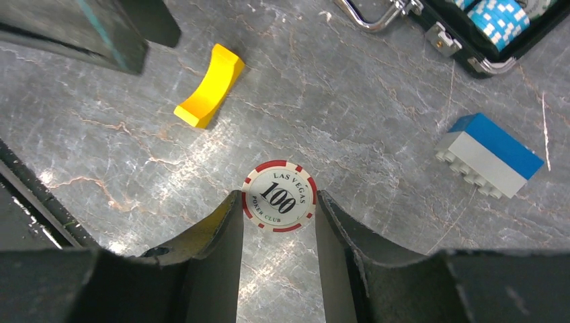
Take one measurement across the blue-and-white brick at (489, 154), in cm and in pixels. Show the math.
Actual size ≈ 4.8 cm
Opposite edges: (468, 181), (506, 133)
Apparent size = √((506 − 468)² + (181 − 133)²) = 61 px
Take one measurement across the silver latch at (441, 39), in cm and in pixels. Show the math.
Actual size ≈ 2.8 cm
Opposite edges: (430, 28), (454, 52)
Apparent size = √((454 − 430)² + (52 − 28)²) = 34 px
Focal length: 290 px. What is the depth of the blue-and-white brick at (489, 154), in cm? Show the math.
Distance from the camera = focal length × actual size ÷ apparent size = 290 × 4.8 ÷ 61 = 22.8 cm
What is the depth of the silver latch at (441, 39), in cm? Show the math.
Distance from the camera = focal length × actual size ÷ apparent size = 290 × 2.8 ÷ 34 = 23.9 cm
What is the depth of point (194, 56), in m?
0.288
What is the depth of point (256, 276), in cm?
29.1
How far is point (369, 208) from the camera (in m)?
0.275
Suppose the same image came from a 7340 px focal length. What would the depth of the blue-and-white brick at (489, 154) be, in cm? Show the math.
Distance from the camera = focal length × actual size ÷ apparent size = 7340 × 4.8 ÷ 61 = 577.6 cm
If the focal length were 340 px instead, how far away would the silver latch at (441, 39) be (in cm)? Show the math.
Distance from the camera = focal length × actual size ÷ apparent size = 340 × 2.8 ÷ 34 = 28.0 cm
